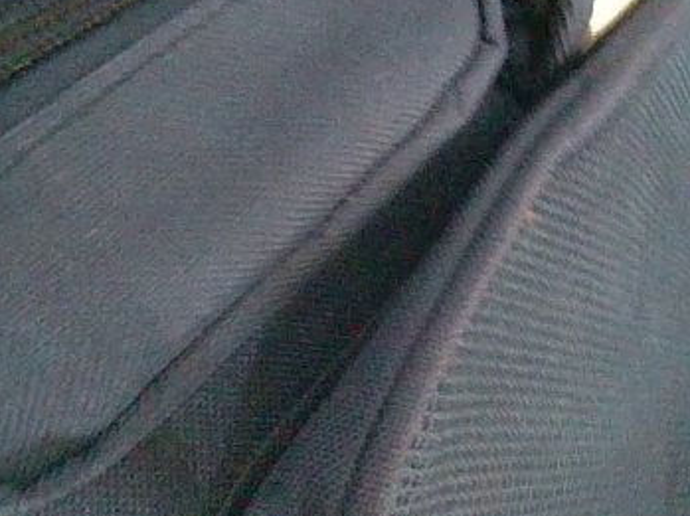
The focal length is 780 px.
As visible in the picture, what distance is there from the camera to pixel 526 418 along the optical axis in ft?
0.381

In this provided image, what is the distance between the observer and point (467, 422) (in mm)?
104

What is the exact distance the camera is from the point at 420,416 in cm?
9.5

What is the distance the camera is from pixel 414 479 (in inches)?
3.71

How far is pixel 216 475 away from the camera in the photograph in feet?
0.324

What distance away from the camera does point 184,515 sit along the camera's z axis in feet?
0.315

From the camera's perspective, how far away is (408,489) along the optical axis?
0.093 meters

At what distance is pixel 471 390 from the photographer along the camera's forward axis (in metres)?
0.104

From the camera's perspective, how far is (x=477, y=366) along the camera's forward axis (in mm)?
104
